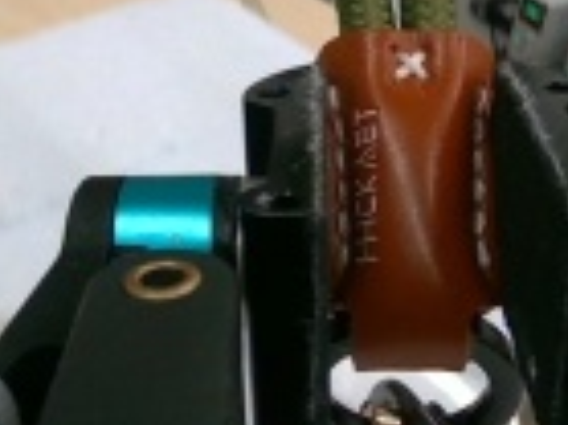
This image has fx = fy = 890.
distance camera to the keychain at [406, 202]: 0.105 m.
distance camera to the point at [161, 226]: 0.089 m.
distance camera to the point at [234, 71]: 0.479 m.
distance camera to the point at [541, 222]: 0.090 m.
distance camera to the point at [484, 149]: 0.108 m.
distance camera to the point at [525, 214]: 0.095 m.
